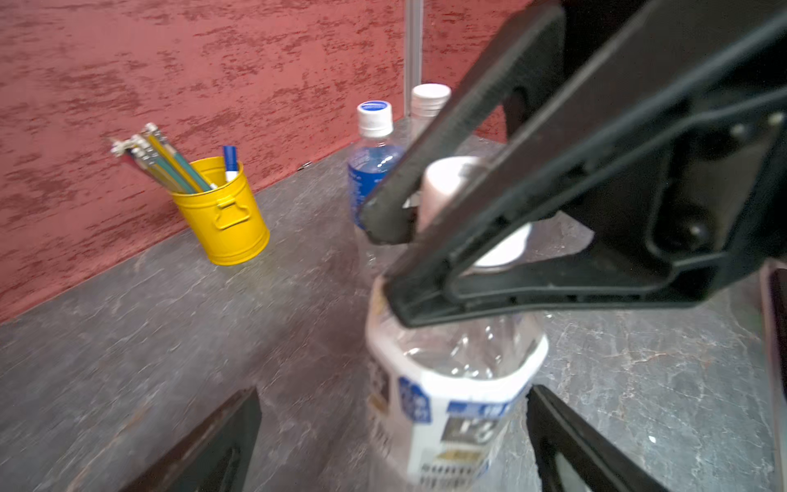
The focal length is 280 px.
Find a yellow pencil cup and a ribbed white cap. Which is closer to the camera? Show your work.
Yellow pencil cup: pixel (222, 216), depth ≈ 35.7 cm
Ribbed white cap: pixel (375, 113), depth ≈ 24.2 cm
Comparison: 24.2 < 35.7
Answer: ribbed white cap
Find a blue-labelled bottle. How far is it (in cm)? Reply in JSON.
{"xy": [375, 154], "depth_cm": 26.4}
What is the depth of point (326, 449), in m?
0.245
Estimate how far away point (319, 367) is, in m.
0.297
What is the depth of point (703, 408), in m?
0.259
